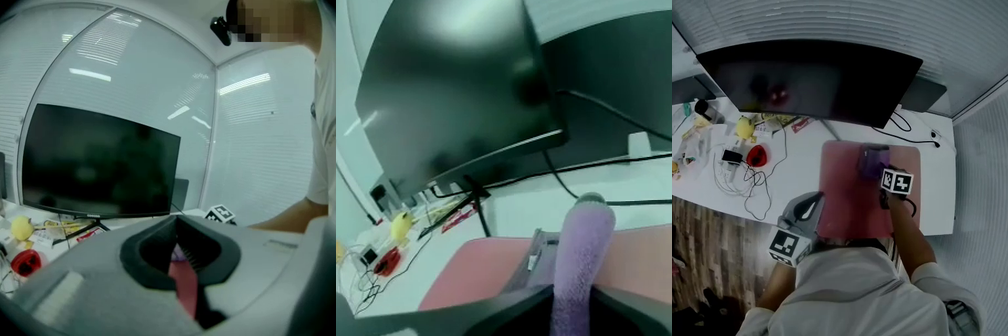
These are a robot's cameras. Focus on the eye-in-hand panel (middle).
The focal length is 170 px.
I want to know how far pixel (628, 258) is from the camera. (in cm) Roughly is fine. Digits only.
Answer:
12
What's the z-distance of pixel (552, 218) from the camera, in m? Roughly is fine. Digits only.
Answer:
0.25
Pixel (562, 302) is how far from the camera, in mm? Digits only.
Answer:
74
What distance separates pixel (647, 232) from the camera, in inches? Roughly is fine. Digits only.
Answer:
5
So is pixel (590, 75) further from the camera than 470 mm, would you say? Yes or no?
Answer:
no
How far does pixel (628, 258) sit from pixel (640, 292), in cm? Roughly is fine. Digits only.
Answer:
4
